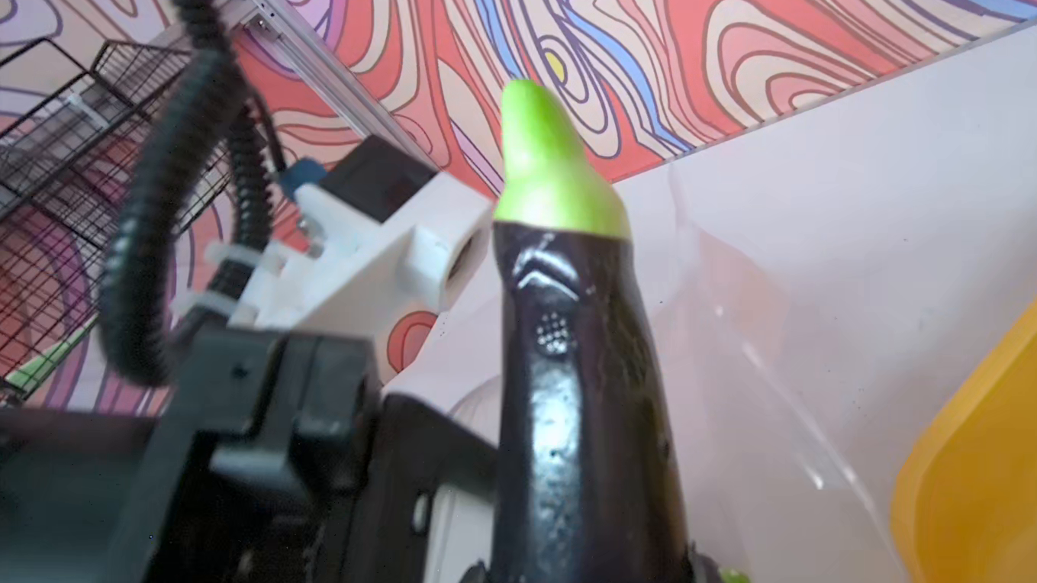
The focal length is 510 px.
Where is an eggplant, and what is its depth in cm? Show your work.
Position in the image: (584, 438)
Endpoints: (500, 419), (668, 419)
Size in the image = 668 − 500 = 168 px
True size ≈ 3.1 cm
Depth = focal length × true size ÷ size in the image = 510 × 3.1 ÷ 168 = 9.4 cm
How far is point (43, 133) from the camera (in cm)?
43.1
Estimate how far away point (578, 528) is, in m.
0.084
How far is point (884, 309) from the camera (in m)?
0.302
